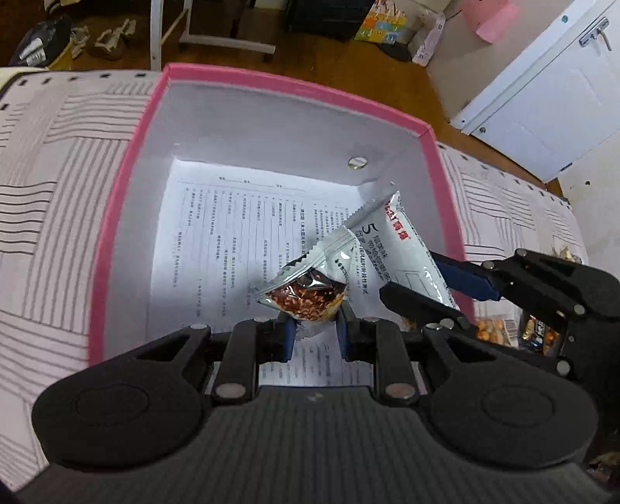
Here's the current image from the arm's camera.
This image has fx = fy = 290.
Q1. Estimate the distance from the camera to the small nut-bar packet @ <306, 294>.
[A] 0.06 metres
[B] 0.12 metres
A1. [B]

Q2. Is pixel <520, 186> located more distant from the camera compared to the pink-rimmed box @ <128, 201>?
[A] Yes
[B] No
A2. [A]

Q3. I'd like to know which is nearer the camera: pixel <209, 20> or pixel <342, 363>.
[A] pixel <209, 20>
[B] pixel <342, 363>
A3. [B]

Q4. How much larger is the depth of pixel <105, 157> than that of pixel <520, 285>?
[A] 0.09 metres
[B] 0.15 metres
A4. [A]

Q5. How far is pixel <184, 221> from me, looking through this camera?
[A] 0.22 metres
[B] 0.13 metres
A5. [A]

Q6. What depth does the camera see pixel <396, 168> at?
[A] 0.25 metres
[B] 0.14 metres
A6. [A]

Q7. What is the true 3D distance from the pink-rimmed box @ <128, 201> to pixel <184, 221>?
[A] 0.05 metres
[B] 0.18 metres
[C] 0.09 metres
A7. [C]

